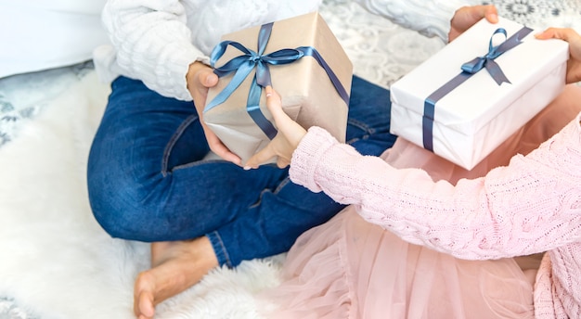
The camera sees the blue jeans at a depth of 5.3 feet.
